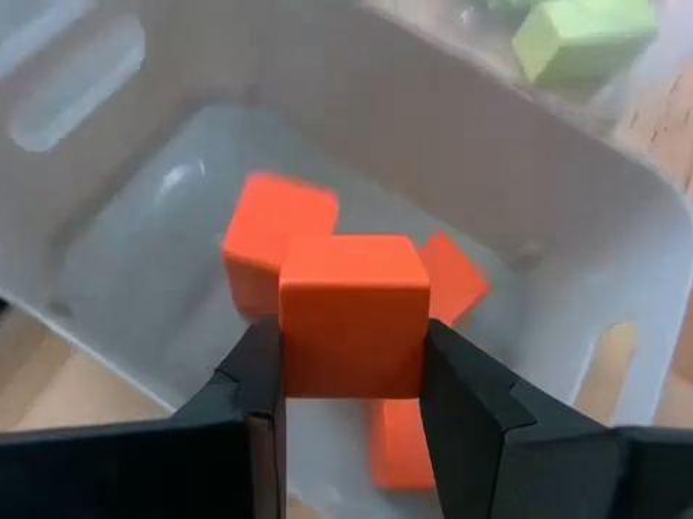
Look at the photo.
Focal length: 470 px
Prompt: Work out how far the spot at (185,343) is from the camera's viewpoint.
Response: approximately 18.0 cm

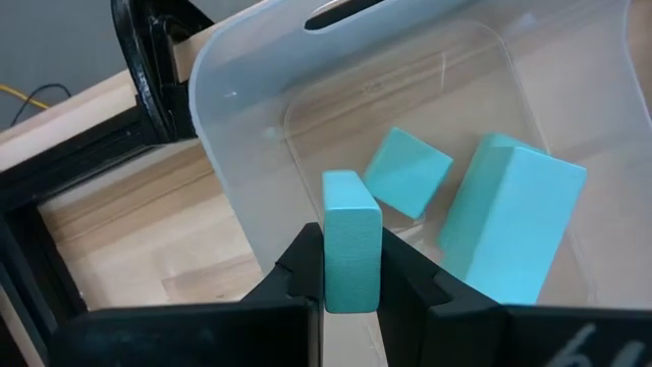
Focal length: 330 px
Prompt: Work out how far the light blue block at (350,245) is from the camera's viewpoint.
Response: approximately 8.6 cm

